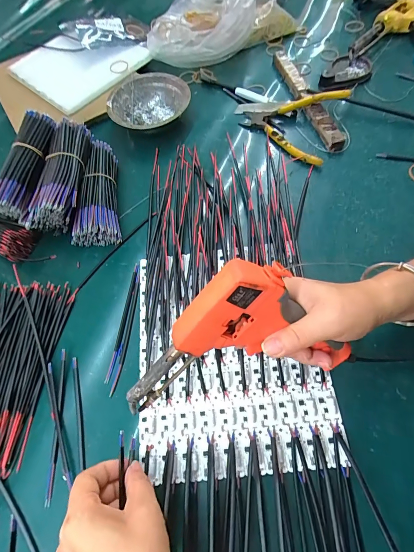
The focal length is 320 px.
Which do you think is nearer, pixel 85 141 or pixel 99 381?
pixel 99 381

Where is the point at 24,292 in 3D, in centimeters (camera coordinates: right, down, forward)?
(-21.7, 2.0, 37.3)

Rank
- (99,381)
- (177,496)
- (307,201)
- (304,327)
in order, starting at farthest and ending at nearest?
(307,201), (99,381), (177,496), (304,327)

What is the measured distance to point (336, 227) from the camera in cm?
40.1

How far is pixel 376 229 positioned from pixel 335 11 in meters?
0.560

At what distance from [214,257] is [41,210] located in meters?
0.214

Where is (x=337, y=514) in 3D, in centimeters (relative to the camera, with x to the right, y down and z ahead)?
(11.4, 20.8, 27.5)

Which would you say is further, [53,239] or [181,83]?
[181,83]

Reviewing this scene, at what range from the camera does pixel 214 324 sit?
23.0cm

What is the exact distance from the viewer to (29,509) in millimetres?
295

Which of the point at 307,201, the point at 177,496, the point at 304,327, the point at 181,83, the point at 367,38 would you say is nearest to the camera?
the point at 304,327

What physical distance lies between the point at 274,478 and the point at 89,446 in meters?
0.181

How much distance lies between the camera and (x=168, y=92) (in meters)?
0.509

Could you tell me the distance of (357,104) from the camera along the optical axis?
48.4 centimetres

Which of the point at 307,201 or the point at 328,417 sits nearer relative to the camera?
the point at 328,417

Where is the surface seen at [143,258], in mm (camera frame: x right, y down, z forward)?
(-81, -23, 403)

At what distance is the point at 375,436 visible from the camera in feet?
0.973

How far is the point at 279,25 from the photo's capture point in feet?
1.825

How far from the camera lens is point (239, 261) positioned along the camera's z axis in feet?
0.739

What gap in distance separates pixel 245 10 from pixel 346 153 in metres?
0.261

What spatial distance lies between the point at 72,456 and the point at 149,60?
598 millimetres

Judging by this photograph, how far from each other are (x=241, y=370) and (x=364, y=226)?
0.788 ft

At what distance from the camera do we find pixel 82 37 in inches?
20.56
